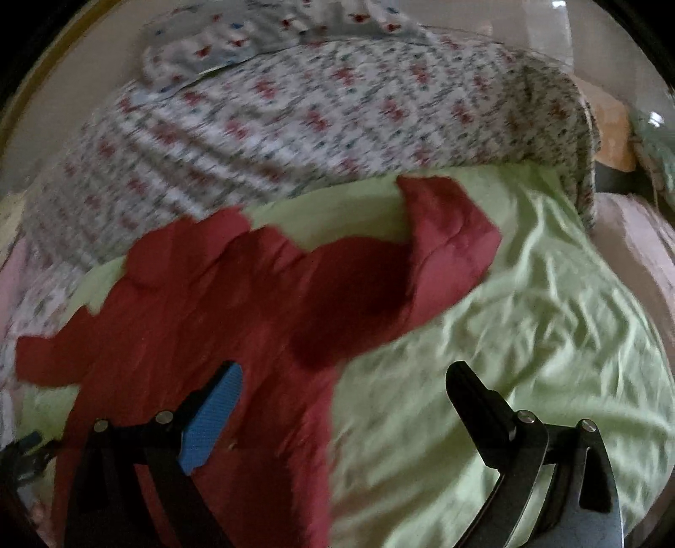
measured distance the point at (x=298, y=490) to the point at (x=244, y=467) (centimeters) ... 7
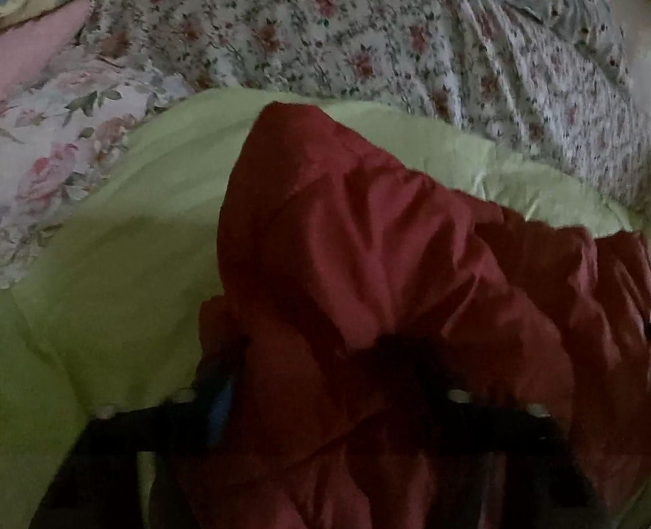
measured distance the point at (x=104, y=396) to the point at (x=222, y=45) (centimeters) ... 48
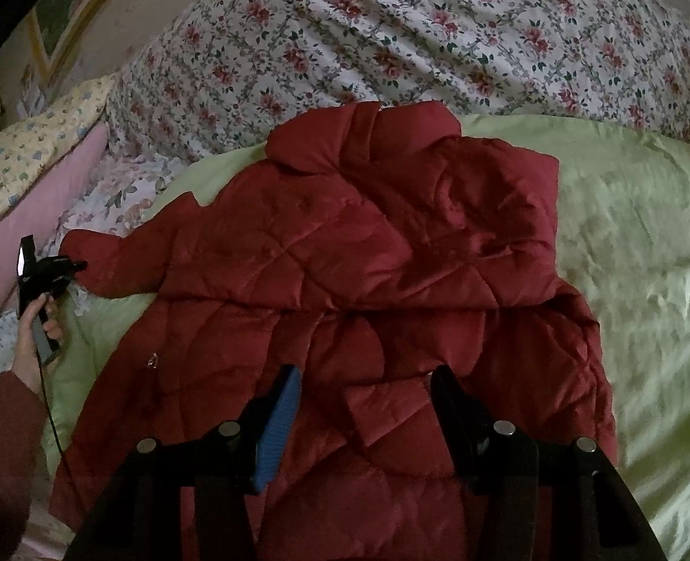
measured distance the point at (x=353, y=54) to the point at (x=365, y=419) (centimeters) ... 47
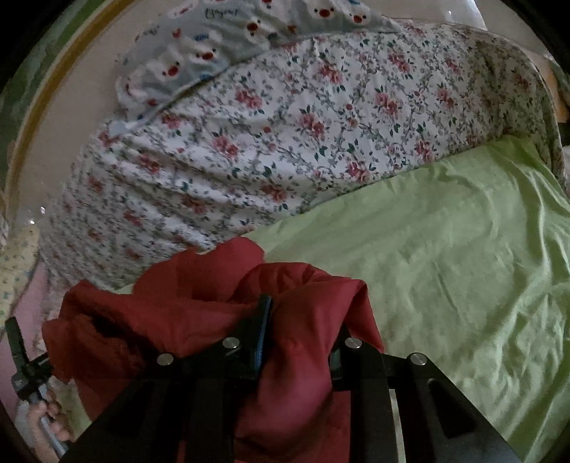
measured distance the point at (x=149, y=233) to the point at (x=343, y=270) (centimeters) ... 38
